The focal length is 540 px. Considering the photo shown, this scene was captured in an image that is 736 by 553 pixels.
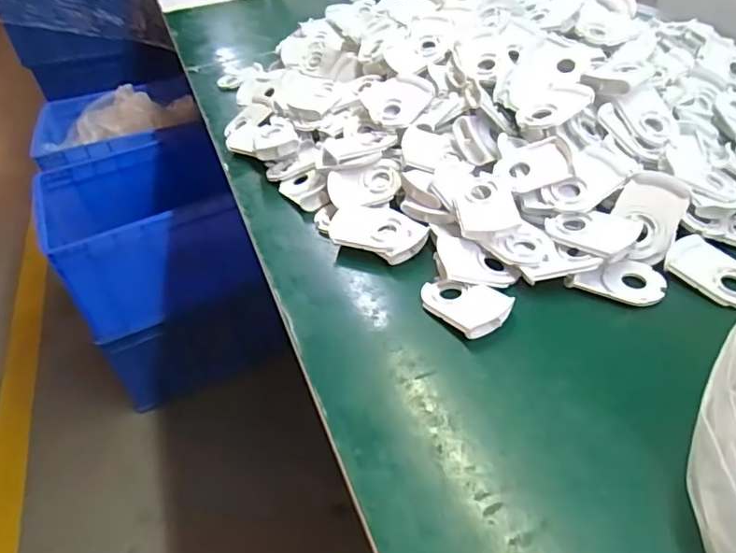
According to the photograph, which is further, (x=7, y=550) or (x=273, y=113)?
(x=7, y=550)

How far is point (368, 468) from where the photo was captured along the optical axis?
38.6 cm

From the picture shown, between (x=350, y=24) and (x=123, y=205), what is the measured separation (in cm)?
90.8

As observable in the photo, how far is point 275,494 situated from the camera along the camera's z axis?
146.1 centimetres

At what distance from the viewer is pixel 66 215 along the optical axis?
1.482 m

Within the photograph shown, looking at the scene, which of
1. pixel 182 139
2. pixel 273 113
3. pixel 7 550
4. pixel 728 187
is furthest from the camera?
pixel 182 139

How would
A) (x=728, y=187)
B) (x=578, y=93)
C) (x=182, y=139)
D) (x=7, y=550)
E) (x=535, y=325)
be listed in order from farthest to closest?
(x=182, y=139) → (x=7, y=550) → (x=578, y=93) → (x=728, y=187) → (x=535, y=325)

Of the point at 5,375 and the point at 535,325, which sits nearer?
the point at 535,325

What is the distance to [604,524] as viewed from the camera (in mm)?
361

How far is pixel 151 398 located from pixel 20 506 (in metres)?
0.387

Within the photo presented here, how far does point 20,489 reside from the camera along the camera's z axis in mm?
1378

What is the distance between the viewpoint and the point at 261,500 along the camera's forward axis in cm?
146.3

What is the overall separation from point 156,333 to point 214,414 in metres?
0.283

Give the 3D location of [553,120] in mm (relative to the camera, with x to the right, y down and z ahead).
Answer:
(202, -169, 590)

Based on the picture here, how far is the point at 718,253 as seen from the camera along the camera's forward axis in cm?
51.8

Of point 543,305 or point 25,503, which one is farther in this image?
point 25,503

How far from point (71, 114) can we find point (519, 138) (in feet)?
6.367

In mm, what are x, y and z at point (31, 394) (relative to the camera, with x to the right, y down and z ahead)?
(-1051, 369, 1697)

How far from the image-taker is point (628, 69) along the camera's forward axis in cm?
62.9

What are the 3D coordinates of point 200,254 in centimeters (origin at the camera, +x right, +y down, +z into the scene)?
(-42.6, -5.6, 138.0)

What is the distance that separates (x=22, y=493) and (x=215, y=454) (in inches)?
18.54

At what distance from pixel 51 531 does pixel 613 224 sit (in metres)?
1.393

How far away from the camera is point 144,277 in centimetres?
133.3
